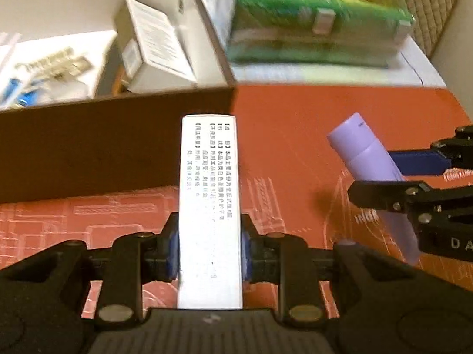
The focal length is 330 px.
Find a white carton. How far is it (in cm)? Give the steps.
Position in the image: (209, 196)
Endpoints: (178, 212), (240, 212)
Size in the image = 240 - 178 = 62 px
Physical size ≈ 2.6 cm
Depth = focal length * physical size / size in the image = 330 * 2.6 / 62 = 13.8 cm
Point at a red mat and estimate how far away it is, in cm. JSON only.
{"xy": [286, 109], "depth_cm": 36.4}
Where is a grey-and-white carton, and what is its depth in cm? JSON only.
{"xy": [152, 48], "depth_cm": 30.5}
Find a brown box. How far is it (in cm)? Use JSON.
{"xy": [47, 148], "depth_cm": 20.4}
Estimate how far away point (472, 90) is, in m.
0.77
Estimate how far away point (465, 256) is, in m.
0.11
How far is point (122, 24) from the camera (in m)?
0.35
